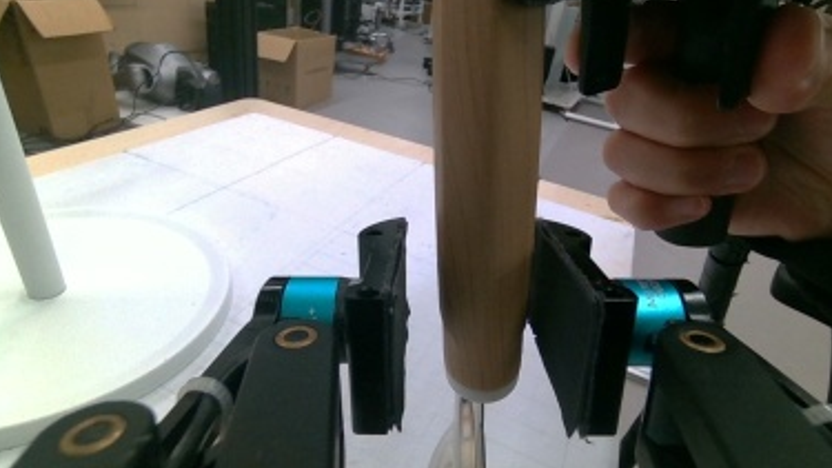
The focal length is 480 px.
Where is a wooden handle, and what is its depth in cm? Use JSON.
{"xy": [486, 29], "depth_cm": 7.6}
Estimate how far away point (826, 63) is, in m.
0.111
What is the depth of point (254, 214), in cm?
41.8
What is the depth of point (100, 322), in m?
0.270
